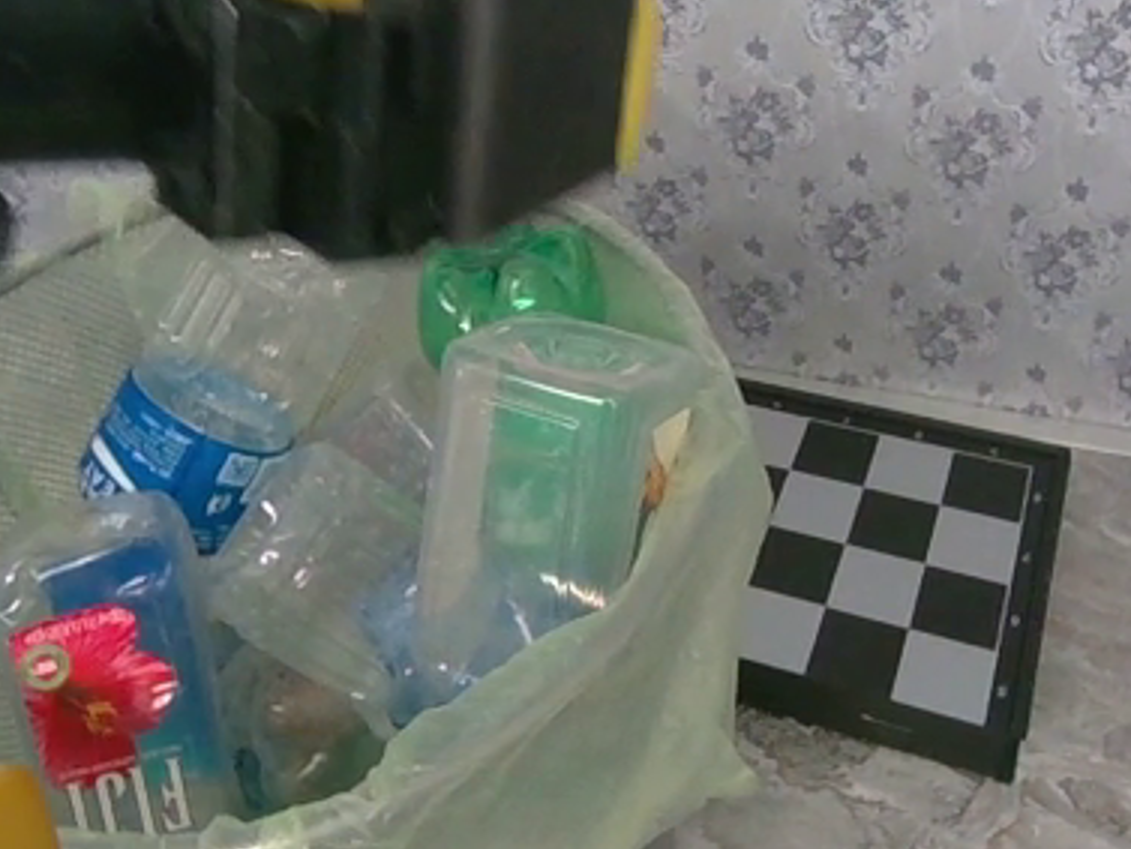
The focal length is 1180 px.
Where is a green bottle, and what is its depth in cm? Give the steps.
Position in the image: (502, 289)
Opposite edges: (421, 310), (595, 263)
Apparent size = √((595 − 421)² + (310 − 263)²) = 180 px
Real size ≈ 5.7 cm
Distance = focal length × real size ÷ apparent size = 1180 × 5.7 ÷ 180 = 37.4 cm
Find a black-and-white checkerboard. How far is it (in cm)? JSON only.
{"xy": [898, 565], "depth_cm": 57.4}
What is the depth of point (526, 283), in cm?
35.9
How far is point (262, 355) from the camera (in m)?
0.40
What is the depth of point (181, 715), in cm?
34.5
